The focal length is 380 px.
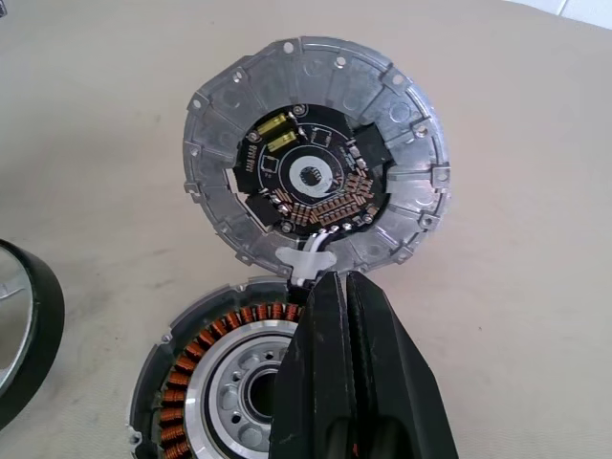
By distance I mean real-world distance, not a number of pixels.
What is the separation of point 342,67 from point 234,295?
9.7 cm

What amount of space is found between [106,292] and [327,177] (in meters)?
0.126

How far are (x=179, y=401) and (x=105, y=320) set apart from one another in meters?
0.067

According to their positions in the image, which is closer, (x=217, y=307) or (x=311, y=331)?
(x=311, y=331)

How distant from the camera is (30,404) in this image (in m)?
0.149

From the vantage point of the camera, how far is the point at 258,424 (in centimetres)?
12.6

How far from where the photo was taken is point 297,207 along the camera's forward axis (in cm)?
14.2

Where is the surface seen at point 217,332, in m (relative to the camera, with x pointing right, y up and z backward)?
(-0.033, -0.041, -0.148)

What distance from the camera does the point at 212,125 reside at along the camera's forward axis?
0.126 metres

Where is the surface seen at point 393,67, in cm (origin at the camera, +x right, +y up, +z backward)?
(2.6, 4.6, -10.8)

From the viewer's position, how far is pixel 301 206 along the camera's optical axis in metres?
0.141

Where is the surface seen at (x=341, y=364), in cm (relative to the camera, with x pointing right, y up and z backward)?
(0.7, -2.4, -6.6)

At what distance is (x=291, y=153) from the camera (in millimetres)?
132

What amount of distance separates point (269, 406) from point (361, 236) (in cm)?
6.9

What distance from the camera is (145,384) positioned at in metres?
0.132

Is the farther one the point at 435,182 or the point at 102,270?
the point at 102,270

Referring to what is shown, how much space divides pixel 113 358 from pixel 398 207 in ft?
0.445

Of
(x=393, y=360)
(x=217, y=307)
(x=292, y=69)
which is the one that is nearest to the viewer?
(x=393, y=360)

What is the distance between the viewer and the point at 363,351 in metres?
0.071

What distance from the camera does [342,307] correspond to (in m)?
0.078

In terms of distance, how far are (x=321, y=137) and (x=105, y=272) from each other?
0.442ft

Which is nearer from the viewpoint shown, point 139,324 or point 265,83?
point 265,83

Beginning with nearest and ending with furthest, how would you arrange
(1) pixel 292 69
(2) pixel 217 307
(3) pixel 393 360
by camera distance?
(3) pixel 393 360, (1) pixel 292 69, (2) pixel 217 307
